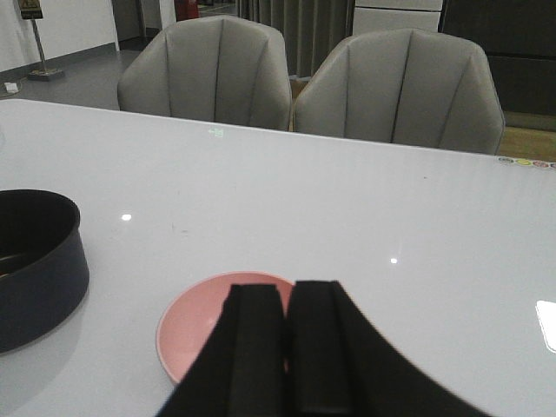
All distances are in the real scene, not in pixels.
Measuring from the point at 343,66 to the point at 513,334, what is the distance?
81.1 cm

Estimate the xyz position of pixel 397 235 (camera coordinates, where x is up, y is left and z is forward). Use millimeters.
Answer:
(-49, -162, 568)

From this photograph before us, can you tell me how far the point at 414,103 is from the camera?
3.526 feet

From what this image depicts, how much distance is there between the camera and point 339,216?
607 millimetres

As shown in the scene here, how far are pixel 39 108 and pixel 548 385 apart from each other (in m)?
1.065

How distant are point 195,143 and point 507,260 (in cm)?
56.5

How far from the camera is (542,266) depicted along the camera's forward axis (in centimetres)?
51.8

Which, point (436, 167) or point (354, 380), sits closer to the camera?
point (354, 380)

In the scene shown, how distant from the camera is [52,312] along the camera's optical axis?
40.5 cm

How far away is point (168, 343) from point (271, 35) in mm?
977

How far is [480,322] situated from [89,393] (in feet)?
1.221

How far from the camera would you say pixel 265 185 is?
0.687 metres

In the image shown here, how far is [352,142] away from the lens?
0.844 meters

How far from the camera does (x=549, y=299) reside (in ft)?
1.535

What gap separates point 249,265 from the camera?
509 mm

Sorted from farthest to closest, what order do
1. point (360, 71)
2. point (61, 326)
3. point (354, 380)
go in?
point (360, 71) > point (61, 326) > point (354, 380)

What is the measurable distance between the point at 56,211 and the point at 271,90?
2.338 feet

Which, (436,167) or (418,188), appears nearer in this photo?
(418,188)

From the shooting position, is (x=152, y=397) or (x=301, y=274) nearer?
(x=152, y=397)

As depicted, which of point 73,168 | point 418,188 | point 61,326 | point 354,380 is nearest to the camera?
point 354,380

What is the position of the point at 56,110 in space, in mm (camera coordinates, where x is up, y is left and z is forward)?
(199, 498, 979)

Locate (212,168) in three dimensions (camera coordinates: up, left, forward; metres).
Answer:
(0.051, 0.108, 0.734)

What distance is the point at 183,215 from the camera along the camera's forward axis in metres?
0.603
